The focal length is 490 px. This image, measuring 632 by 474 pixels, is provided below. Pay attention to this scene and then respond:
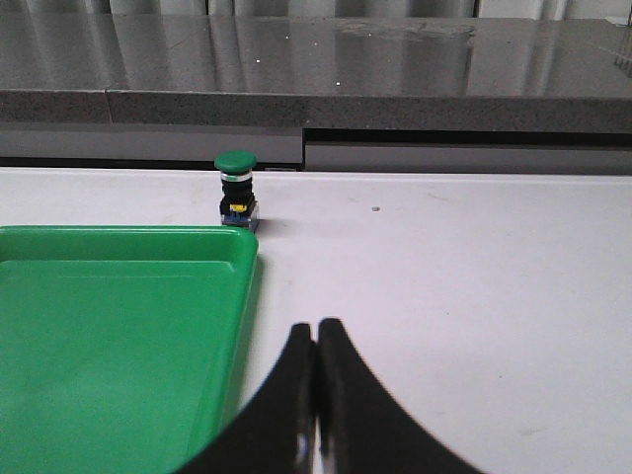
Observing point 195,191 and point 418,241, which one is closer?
point 418,241

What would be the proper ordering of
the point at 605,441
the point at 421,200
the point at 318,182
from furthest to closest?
1. the point at 318,182
2. the point at 421,200
3. the point at 605,441

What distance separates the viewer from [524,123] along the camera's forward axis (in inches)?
21.77

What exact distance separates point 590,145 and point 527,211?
15.2cm

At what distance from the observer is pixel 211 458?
64 mm

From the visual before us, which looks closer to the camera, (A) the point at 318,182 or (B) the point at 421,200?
(B) the point at 421,200

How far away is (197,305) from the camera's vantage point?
0.38 metres

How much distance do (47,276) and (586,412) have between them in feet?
1.35

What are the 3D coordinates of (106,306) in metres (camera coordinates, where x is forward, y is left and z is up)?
(0.381, 0.161, -0.063)

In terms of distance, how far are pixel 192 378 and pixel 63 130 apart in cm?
41.1

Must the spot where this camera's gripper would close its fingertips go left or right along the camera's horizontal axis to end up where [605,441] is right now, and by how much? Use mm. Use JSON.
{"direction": "right", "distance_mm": 167}

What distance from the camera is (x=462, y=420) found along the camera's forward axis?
297 mm

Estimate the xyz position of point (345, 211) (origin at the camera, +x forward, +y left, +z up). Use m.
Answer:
(0.515, -0.034, 0.015)

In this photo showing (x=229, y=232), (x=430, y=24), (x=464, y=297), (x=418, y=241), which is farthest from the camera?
(x=430, y=24)

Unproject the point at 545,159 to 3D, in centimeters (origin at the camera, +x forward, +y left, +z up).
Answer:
(59.2, -28.1, 8.0)

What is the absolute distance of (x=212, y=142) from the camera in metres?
0.59

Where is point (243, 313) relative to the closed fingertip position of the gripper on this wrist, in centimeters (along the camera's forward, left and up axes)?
(23.2, 5.3, -3.1)

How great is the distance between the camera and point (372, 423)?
72mm

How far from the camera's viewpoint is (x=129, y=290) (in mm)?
398

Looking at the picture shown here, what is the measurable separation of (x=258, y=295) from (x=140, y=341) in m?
0.09

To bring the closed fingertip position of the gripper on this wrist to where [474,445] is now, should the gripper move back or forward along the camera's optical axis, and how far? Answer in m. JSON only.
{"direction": "forward", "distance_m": 0.165}

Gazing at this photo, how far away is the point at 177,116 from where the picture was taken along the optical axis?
561 millimetres

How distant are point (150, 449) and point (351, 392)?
0.24 metres

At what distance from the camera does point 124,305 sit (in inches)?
15.05

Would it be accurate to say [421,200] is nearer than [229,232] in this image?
No

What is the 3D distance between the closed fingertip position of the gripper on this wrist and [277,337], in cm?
24.5

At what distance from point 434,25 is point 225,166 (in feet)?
2.25
